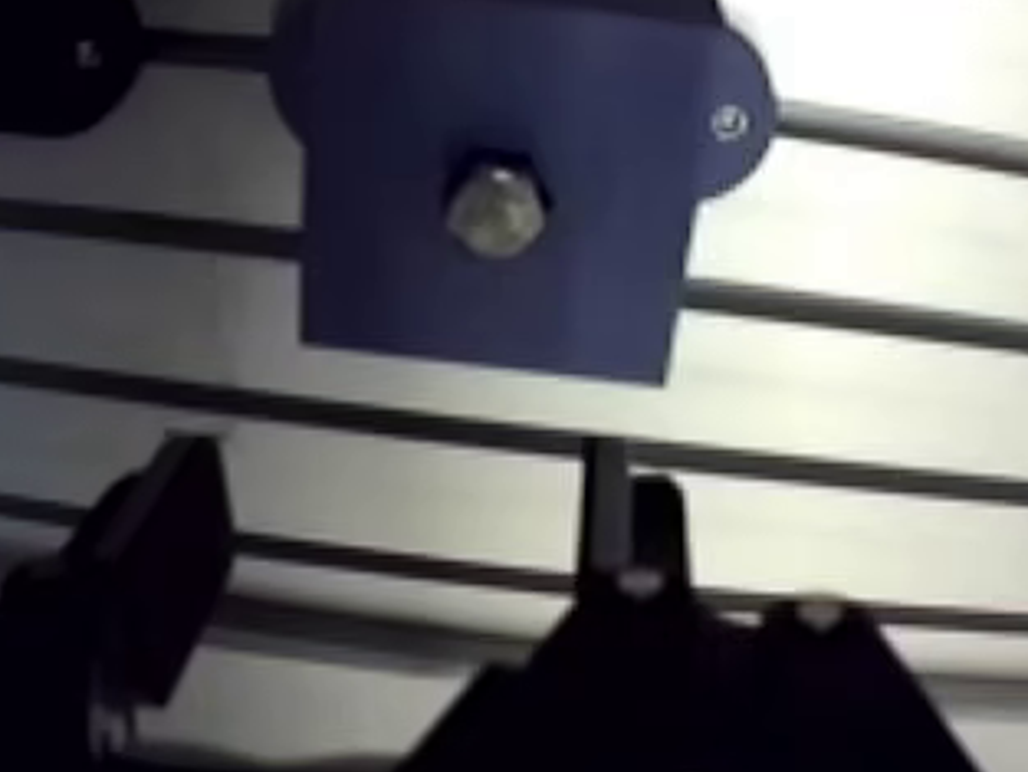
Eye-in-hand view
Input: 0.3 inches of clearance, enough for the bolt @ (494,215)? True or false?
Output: false
